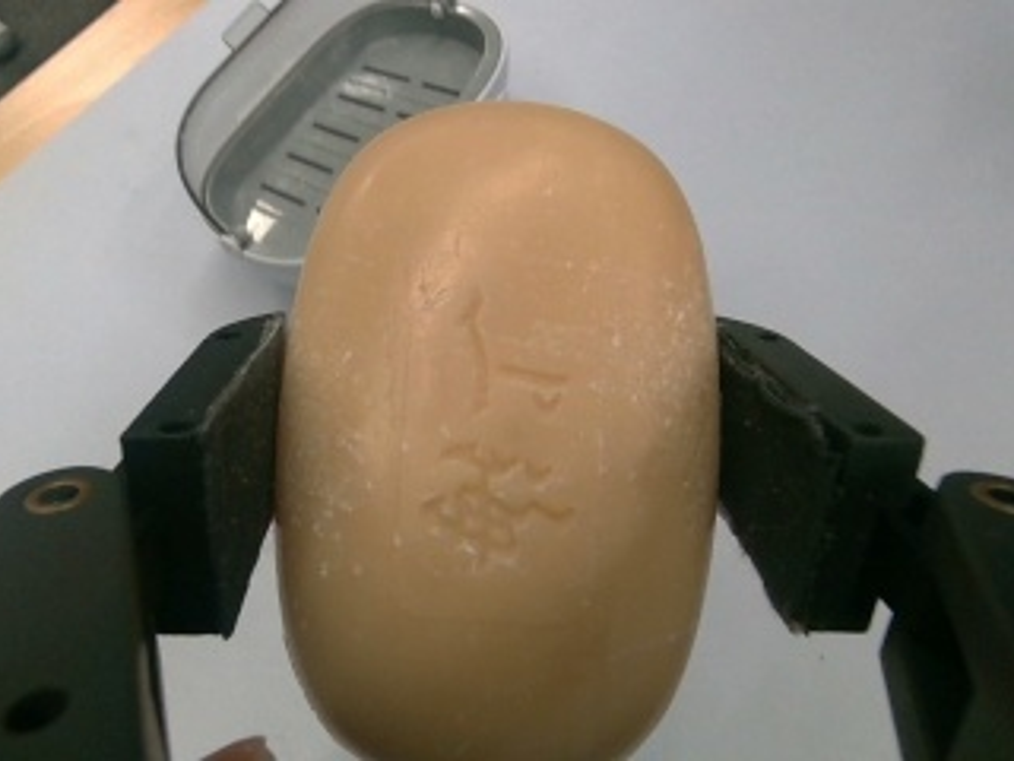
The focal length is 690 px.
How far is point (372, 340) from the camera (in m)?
0.087
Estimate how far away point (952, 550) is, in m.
0.065
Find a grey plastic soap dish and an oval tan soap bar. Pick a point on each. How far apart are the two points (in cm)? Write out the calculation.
Grey plastic soap dish: at (337, 68), depth ≈ 27.1 cm
Oval tan soap bar: at (499, 404), depth ≈ 8.2 cm
Gap in the image plane ≈ 13.6 cm
Depth gap = 27.1 − 8.2 = 18.9 cm
Straight-line distance = √(gap in the image plane² + depth gap²) = √(13.6² + 18.9²) = 23.3 cm
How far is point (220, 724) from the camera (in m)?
0.228
